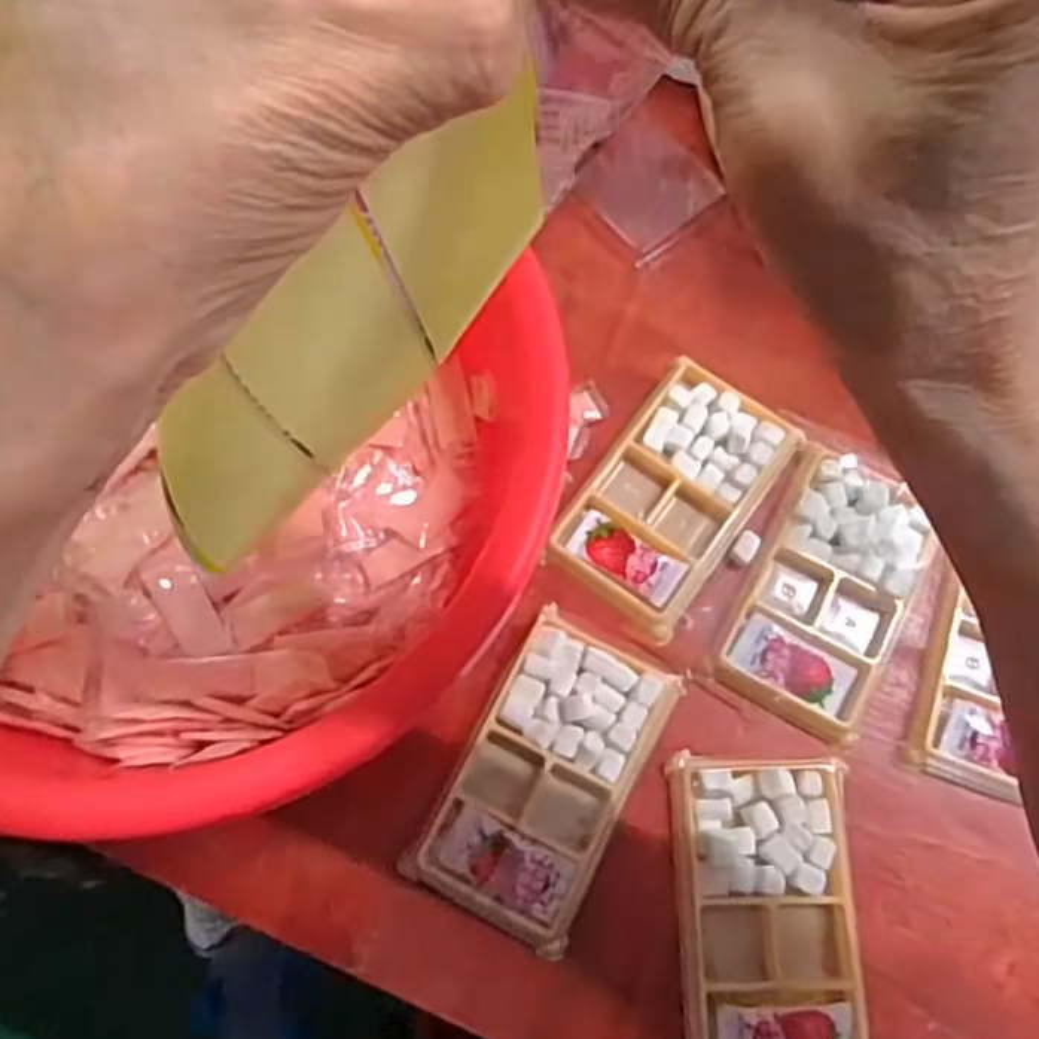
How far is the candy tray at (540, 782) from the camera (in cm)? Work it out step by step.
Endpoints: (625, 653), (477, 917)
Actual size ≈ 13.8 cm
Size in the image = sqrt((625 - 477)^2 + (917 - 653)^2) = 303 px
Focal length ≈ 900 px
Depth = focal length * actual size / size in the image = 900 * 13.8 / 303 = 41.0 cm
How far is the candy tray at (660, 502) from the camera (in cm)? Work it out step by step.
Endpoints: (747, 395), (609, 603)
Actual size ≈ 12.7 cm
Size in the image = sqrt((747 - 609)^2 + (603 - 395)^2) = 250 px
Depth = focal length * actual size / size in the image = 900 * 12.7 / 250 = 45.7 cm
